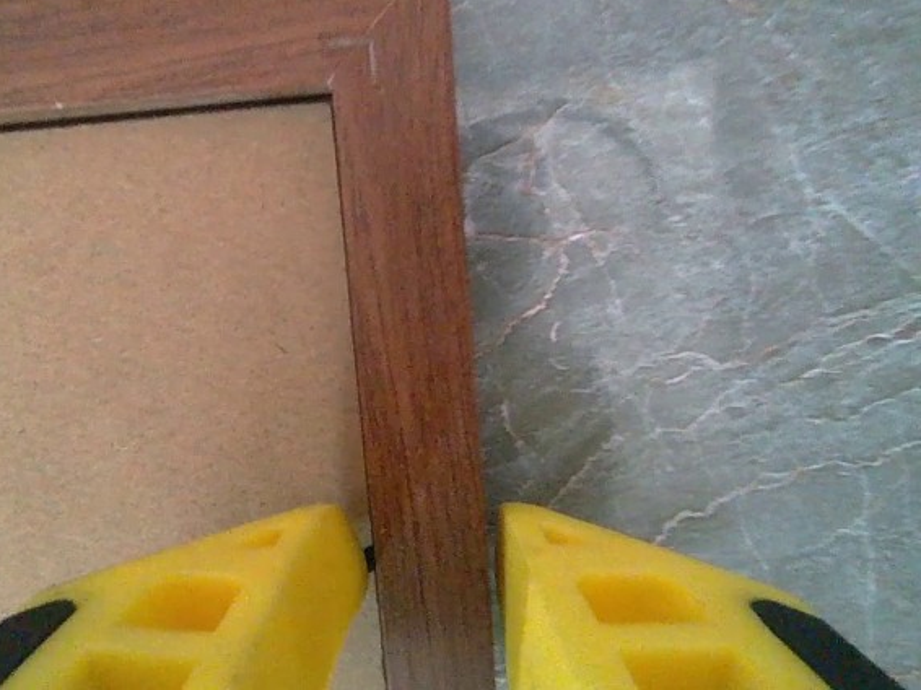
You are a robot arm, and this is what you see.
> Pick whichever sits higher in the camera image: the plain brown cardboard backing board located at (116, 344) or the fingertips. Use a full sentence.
The plain brown cardboard backing board located at (116, 344) is higher in the camera image.
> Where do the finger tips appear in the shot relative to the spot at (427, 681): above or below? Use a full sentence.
In the shot, the finger tips are above the spot at (427, 681).
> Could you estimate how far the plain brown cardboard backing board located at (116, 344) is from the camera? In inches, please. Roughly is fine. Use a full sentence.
The range from the camera to the plain brown cardboard backing board is 4 inches.
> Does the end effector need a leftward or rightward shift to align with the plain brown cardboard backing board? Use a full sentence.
To reach the plain brown cardboard backing board, the hand has to go left.
